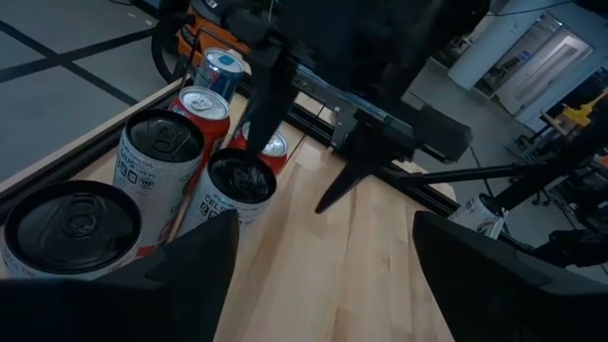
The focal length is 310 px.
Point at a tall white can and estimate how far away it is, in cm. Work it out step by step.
Position in the image: (237, 185)
Opposite edges: (198, 186), (258, 216)
Apparent span = √((258 - 198)² + (216 - 186)²) = 67 px
Physical span ≈ 5.0 cm
Depth = focal length × physical span / apparent span = 310 × 5.0 / 67 = 23.1 cm
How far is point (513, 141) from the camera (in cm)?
492.2
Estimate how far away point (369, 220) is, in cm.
61.6
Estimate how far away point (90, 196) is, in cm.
16.5
